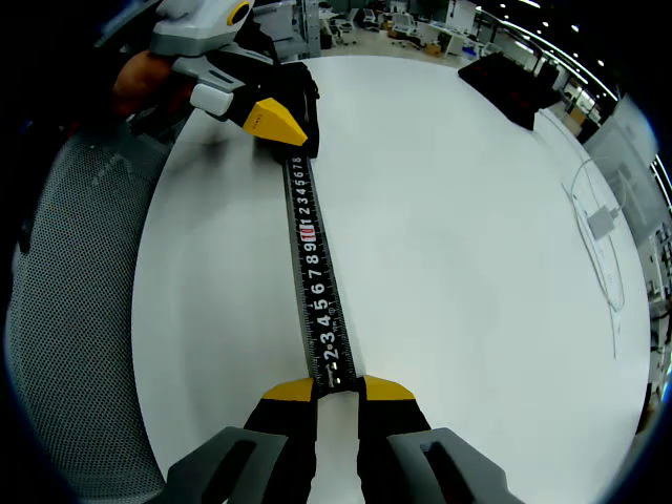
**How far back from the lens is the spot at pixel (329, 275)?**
12.8 centimetres.

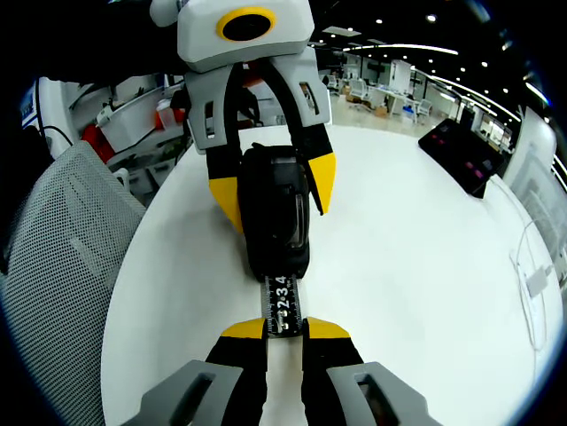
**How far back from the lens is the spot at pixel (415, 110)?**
282.5 centimetres.

